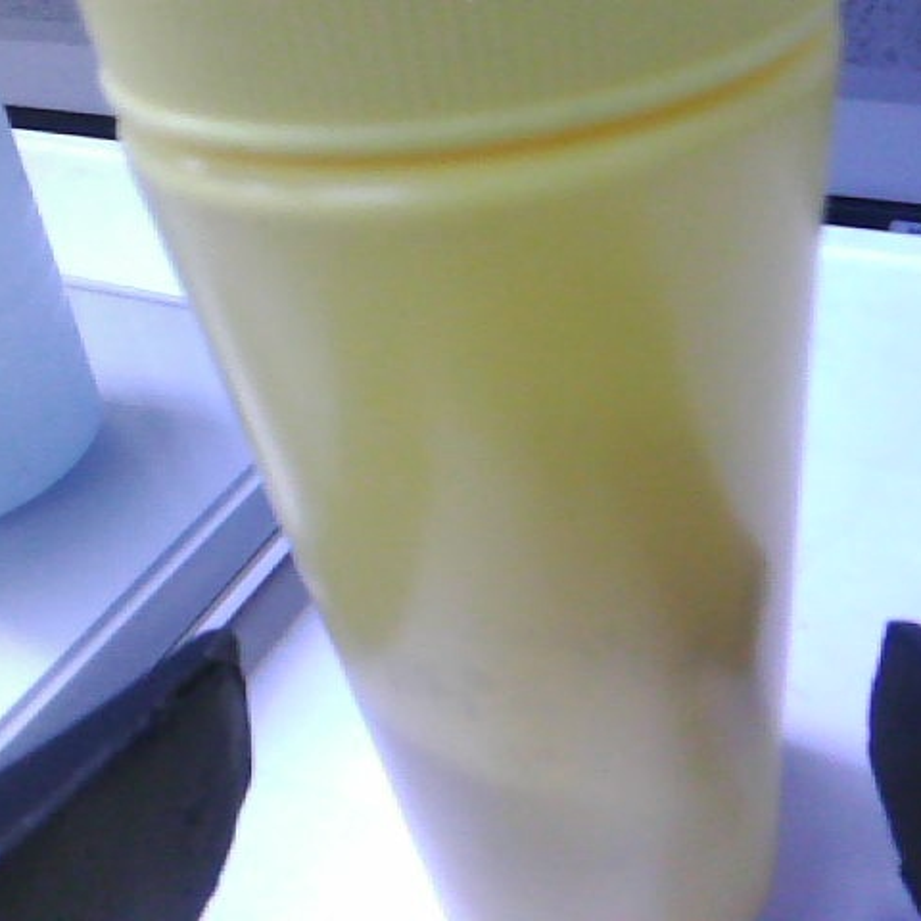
To be in the horizontal centre of the wrist-camera image, the cup at pixel [23, 398] would need to be nudged to the right.
With the cup at pixel [23, 398] as the reference, the bottle at pixel [494, 240] lies to the right in the picture.
Pushing the bottle at pixel [494, 240] to the cup at pixel [23, 398] moves it, in depth from the camera, farther
